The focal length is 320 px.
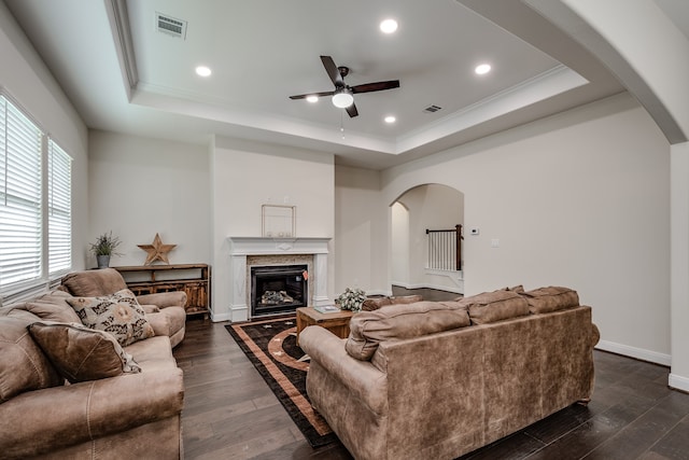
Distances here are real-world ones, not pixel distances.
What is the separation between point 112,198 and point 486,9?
5.67 meters

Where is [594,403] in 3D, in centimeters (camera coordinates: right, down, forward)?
(202, 140, 259)

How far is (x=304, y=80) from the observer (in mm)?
4000

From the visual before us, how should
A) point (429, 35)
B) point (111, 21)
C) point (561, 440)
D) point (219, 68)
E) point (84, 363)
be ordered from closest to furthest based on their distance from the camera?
point (84, 363), point (561, 440), point (111, 21), point (429, 35), point (219, 68)

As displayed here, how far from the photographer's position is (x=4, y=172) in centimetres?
240

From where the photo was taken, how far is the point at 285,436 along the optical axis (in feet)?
7.06

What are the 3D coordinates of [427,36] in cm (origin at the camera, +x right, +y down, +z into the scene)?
(81, -189, 313)

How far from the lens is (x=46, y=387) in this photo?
4.95ft

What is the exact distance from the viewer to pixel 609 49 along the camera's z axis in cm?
220

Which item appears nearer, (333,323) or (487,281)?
(333,323)

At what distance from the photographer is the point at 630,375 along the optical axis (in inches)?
124

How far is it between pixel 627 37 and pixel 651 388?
294 cm

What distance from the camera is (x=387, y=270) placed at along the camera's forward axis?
7.42 meters

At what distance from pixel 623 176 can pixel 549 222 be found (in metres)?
0.94

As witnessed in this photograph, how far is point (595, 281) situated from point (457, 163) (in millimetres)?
2761

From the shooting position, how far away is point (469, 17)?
9.39 ft

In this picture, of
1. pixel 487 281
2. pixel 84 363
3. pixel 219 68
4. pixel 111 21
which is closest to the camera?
pixel 84 363

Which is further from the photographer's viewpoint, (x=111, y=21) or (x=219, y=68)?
(x=219, y=68)

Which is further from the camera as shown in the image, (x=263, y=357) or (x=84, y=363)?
(x=263, y=357)

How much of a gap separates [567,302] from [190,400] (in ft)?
10.1

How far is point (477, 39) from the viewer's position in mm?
3180

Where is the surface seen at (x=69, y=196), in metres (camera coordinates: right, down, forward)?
(-3.42, -0.41, 4.00)

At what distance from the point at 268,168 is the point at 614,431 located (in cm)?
533
